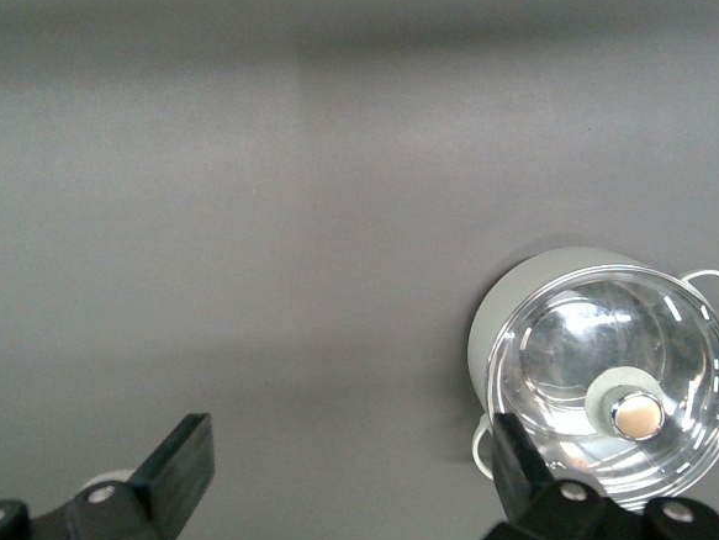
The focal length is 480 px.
Input: For this image, determine the depth of the white pot at <502, 316>. Report lengths in centimeters. A rough figure will do. Number only.
Output: 48
Input: What's the as-the-crow-flies distance from the white pot at <502, 316> to the point at <533, 503>? Report lengths in centimeters. A rough figure will do. Number only.
Output: 39
Input: From this vantage point, how far off is the point at <534, 529>? Report lengths in centimeters. A rough figure will do. Number only.
Output: 9
Input: distance the point at <653, 307> and the point at <20, 342>
Report lengths in centimeters. A rough figure will do. Number only.
Output: 78
Input: Which one's further back, the point at <533, 503> or the point at <403, 530>?
Output: point at <403, 530>
Input: What's the camera's distance to the point at <653, 307>? Report lengths in centimeters. A rough figure will do. Number only.
Output: 50
Input: Quick one: depth of the point at <349, 196>? Report lengths in centimeters. A rough figure will do. Number only.
Output: 58
